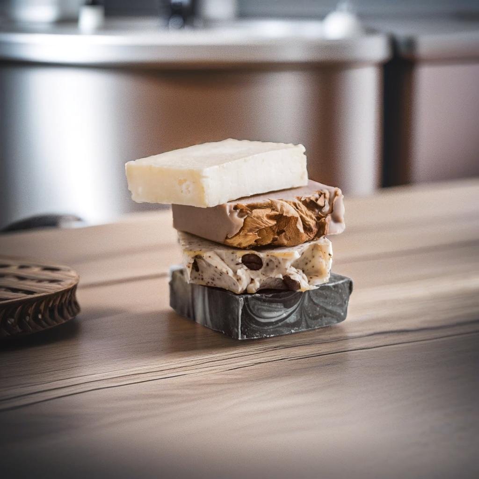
- Judge whether the stack of soap bar @ (248, 236) lies more than 28 cm away from the camera. Return a boolean.
- true
- Camera-to-cream colored soap @ (216, 173) range? Roughly is fine.
- 52 cm
- Say whether the surface at (110, 269) sits closer to the lens than the surface at (223, 342) does. Return a boolean.
- false
- how far is the stack of soap bar @ (248, 236) from the marbled gray soap @ (260, 308) in real life
Roughly is fine.
- 4 cm
- how much farther is the surface at (443, 298) compared to the surface at (213, 374)
Roughly is fine.
- 10 cm
- Roughly how far is the surface at (213, 374) from the cream colored soap @ (216, 173) in the actual scene? Roughly is fine.
- 10 cm
- Using depth, how far is the surface at (443, 298) from the surface at (223, 342)? Roughly is fine.
- 14 cm
